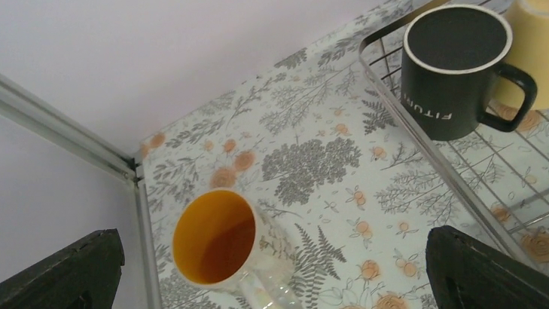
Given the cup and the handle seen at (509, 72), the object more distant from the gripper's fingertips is the cup.
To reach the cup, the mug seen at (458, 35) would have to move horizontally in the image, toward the right.
